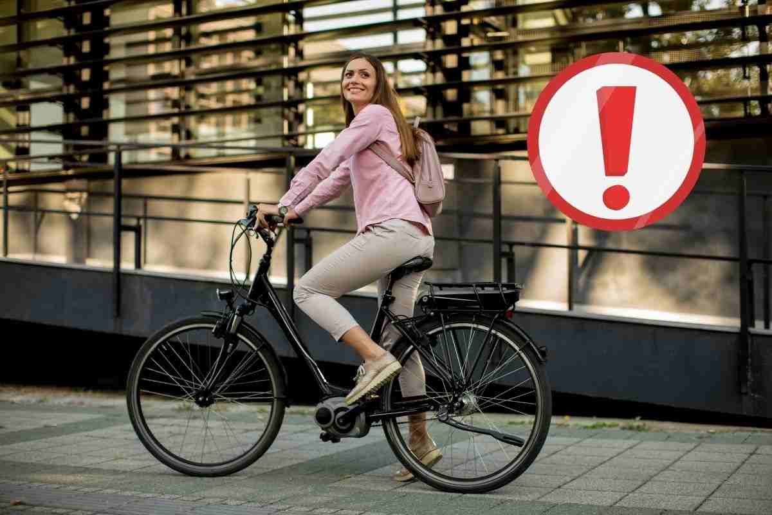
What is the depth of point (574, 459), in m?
5.27
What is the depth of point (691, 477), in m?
4.79
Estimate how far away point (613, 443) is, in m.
5.86
